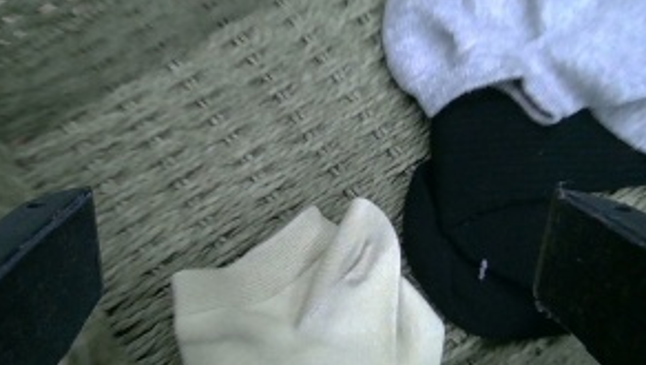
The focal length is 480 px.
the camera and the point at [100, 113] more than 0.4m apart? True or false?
False

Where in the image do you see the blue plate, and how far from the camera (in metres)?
Blue plate not visible

